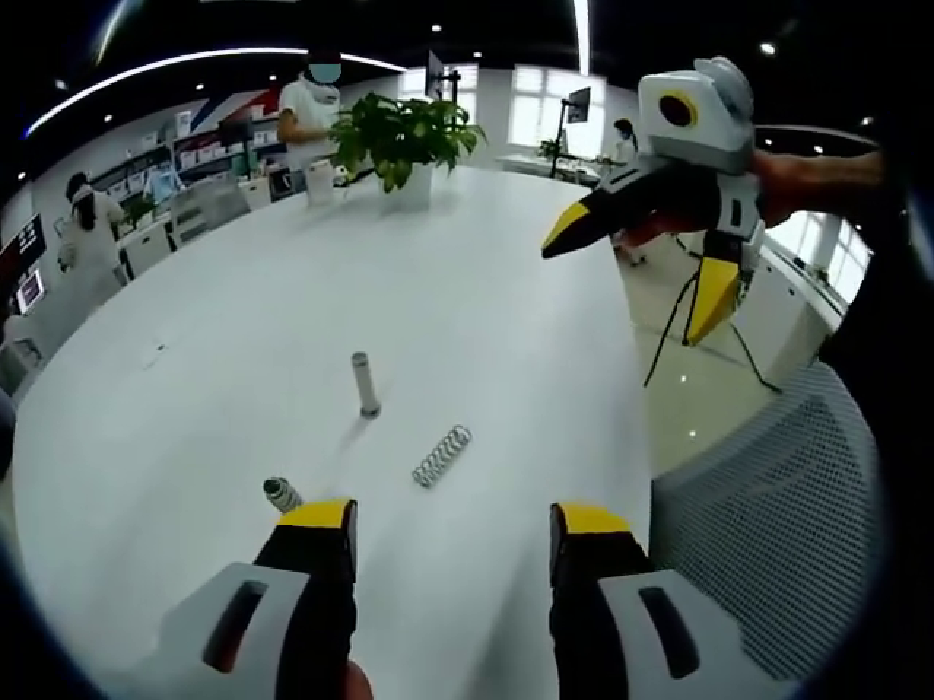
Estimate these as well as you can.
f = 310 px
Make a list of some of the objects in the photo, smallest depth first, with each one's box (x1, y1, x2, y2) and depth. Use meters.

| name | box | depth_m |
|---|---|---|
| metal spring | [263, 477, 304, 513] | 0.128 |
| metal spring | [412, 424, 473, 489] | 0.205 |
| silver metal cylinder | [352, 351, 381, 419] | 0.234 |
| green potted plant | [330, 93, 486, 206] | 0.564 |
| white cabinet | [239, 178, 271, 211] | 2.218 |
| green potted plant | [536, 139, 560, 160] | 3.053 |

